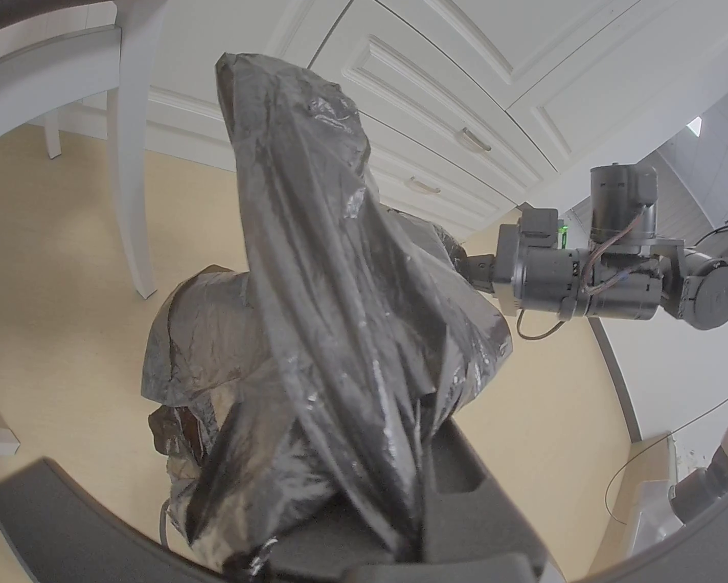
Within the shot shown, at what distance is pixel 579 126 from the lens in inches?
18.79

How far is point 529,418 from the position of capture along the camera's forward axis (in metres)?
0.759

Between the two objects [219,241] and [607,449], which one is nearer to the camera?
[219,241]

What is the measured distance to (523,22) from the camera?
26.1cm

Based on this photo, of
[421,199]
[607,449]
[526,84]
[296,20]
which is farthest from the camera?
[607,449]

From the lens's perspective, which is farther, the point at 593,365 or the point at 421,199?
the point at 593,365

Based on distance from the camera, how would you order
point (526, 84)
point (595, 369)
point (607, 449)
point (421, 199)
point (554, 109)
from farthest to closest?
1. point (595, 369)
2. point (607, 449)
3. point (421, 199)
4. point (554, 109)
5. point (526, 84)

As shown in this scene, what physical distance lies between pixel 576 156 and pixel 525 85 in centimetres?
38.5

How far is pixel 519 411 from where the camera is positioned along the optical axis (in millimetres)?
745

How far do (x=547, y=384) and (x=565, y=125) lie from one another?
3.176 feet

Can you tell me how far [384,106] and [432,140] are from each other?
146 millimetres

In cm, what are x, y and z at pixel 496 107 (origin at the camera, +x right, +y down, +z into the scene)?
(27.5, -39.5, 43.6)

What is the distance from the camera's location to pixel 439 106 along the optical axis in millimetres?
436

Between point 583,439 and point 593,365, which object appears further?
point 593,365

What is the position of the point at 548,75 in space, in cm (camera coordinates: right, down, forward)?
(37.9, -45.1, 35.6)

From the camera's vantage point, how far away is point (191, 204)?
46.5cm

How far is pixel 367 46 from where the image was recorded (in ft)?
1.050

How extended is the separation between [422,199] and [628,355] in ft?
6.848

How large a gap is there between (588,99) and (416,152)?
477 mm

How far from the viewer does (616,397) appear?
4.582 feet

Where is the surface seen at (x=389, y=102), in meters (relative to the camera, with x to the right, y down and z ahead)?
(0.038, -0.358, 0.424)

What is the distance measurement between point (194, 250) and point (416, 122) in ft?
1.638

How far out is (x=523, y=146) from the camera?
545mm
